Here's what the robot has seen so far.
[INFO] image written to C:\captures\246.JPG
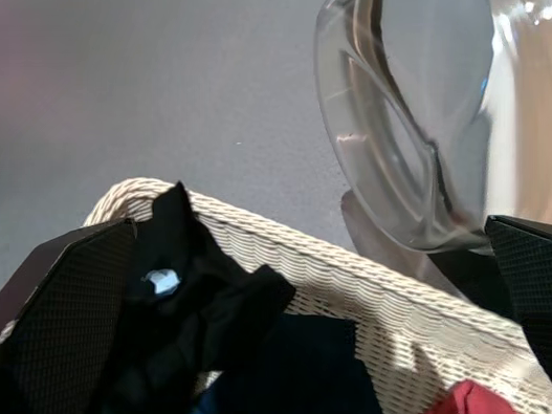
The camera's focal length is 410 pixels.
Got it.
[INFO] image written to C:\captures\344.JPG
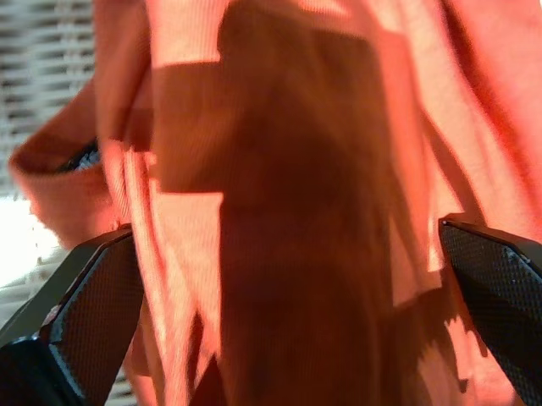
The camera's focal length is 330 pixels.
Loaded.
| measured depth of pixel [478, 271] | 0.087 metres |
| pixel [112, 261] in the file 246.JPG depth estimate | 0.092 metres |
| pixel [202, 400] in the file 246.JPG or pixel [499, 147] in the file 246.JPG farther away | Pixel [202, 400] in the file 246.JPG |
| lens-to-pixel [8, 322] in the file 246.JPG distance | 0.062 metres |
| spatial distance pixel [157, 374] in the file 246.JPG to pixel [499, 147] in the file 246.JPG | 0.286 metres |
